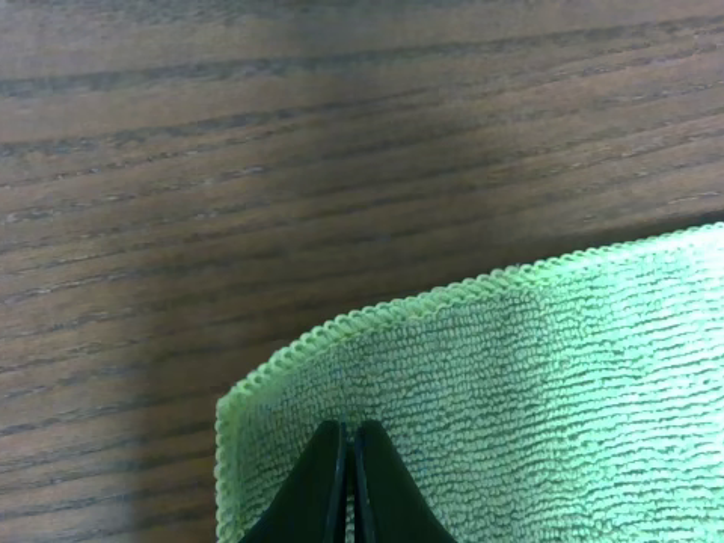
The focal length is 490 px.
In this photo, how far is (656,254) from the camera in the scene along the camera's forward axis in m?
0.105

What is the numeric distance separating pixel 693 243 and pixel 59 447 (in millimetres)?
139

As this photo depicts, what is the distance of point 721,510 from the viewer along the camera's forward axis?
0.102 meters

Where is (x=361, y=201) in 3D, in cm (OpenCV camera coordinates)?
(0.0, -1.5, 10.6)

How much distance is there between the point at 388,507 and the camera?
6.1 centimetres

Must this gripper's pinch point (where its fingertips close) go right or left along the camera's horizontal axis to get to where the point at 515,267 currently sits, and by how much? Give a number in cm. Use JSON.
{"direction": "right", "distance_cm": 3.6}

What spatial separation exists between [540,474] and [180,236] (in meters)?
0.089

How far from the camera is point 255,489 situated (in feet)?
0.314

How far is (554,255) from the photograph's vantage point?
0.352 feet

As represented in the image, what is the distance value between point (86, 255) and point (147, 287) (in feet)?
0.048

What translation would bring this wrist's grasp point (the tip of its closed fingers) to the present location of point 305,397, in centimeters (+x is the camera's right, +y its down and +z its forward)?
(-0.7, -0.9, 0.3)

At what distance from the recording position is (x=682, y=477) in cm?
10.2

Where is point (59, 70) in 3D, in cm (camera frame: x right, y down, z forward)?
(-6.7, -4.5, 10.5)

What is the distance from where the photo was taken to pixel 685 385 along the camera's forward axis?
4.07 inches

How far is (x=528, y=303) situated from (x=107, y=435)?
9.0 centimetres

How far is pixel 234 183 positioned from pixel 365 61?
4.0 cm

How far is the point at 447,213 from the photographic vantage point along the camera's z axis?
10.7 cm

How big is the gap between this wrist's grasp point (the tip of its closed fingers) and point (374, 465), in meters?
0.023

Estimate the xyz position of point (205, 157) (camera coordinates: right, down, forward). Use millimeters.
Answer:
(-34, -25, 105)

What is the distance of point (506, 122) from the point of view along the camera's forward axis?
0.362 feet

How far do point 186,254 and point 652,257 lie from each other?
0.099m

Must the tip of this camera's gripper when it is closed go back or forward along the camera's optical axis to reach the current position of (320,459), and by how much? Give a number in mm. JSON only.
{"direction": "back", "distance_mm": 20}
